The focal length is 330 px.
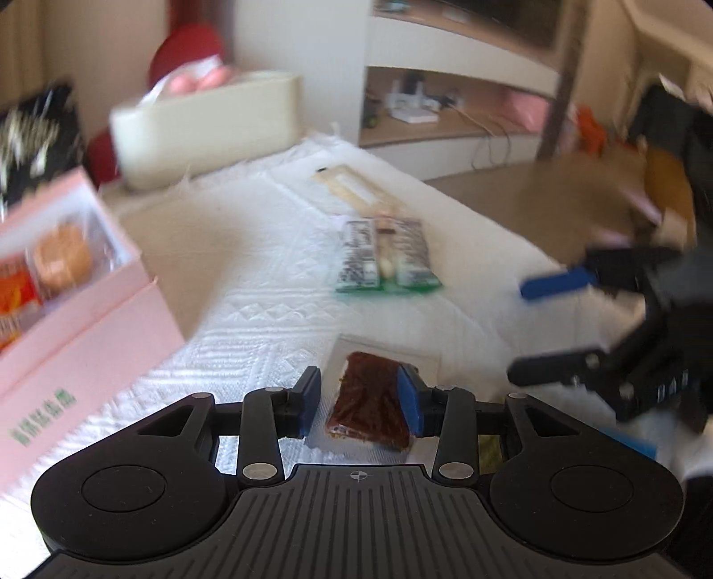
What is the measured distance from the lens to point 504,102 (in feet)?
6.071

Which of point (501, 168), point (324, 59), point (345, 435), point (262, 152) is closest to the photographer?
point (345, 435)

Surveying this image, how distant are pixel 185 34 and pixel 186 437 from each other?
0.721m

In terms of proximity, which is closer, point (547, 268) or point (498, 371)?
point (498, 371)

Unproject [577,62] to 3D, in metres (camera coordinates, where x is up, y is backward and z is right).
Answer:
(1.778, -1.663, 1.688)

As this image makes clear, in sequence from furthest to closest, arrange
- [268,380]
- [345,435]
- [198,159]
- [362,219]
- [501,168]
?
[501,168] > [198,159] > [362,219] > [268,380] > [345,435]

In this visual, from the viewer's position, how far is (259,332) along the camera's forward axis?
191 mm

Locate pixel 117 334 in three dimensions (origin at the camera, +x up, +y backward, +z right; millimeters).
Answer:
(-19, -132, -117)

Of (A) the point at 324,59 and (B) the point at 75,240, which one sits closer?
(B) the point at 75,240

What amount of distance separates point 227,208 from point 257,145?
12.1 centimetres

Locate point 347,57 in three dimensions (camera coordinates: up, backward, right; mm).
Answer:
(762, -879, -31)

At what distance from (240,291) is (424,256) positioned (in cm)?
12.7

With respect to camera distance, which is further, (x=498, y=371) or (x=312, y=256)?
(x=312, y=256)

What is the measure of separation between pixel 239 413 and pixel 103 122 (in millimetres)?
754

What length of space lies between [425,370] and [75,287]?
24.1cm

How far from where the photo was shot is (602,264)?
19.1 cm

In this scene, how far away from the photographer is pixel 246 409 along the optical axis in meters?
0.083

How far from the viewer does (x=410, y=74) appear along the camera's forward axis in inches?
55.21

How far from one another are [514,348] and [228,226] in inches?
9.42

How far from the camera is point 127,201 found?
290mm

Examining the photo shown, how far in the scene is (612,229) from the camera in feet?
5.228

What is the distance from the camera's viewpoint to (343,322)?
202 millimetres

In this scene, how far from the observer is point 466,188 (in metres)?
1.608
